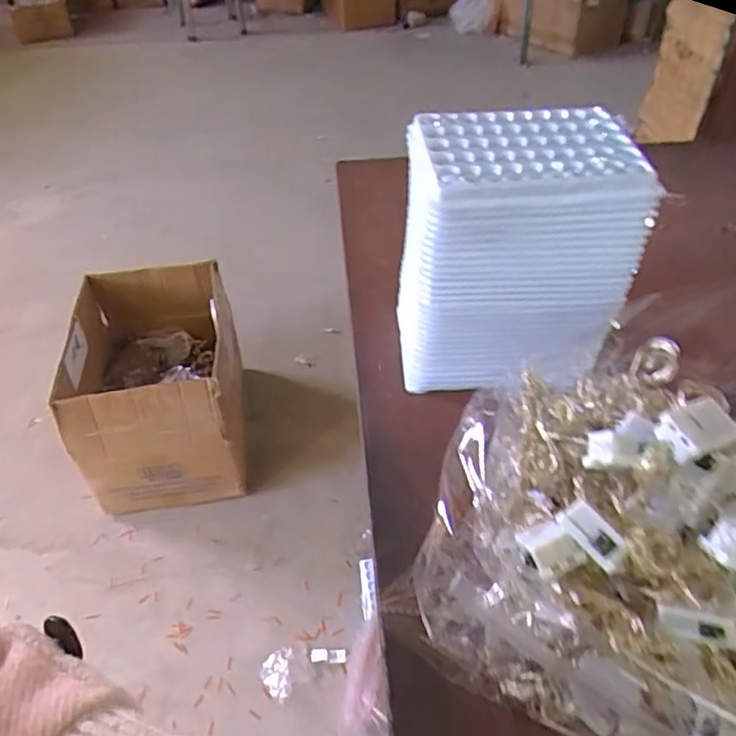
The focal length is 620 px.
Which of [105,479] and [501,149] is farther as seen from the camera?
[105,479]

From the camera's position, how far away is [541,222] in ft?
1.157

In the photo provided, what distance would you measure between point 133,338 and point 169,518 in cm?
40.2

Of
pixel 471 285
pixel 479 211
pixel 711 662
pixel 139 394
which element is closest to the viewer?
pixel 711 662

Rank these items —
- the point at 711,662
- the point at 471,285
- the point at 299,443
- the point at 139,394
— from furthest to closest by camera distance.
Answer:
the point at 299,443, the point at 139,394, the point at 471,285, the point at 711,662

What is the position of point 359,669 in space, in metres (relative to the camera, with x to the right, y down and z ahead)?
(-0.009, 0.329, 0.678)

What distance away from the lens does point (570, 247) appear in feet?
1.198

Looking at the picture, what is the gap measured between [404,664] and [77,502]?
3.535 feet

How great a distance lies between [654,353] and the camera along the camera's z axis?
11.28 inches

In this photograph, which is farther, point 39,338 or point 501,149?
point 39,338

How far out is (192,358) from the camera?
1.335 meters

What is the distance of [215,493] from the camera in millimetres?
1196

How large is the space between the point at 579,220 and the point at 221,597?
3.151 ft

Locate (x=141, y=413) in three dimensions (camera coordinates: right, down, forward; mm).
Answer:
(-377, 76, 1036)

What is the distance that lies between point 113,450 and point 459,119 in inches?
35.48

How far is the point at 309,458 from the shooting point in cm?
131.4

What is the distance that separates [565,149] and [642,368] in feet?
0.477

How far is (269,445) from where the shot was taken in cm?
135.0

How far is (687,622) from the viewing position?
0.740ft

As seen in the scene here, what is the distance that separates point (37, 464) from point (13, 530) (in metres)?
0.135

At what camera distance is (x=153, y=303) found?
1299 millimetres

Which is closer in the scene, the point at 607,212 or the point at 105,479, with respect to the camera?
the point at 607,212

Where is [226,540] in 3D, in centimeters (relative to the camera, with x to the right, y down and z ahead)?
(-26.7, 32.5, 117.7)
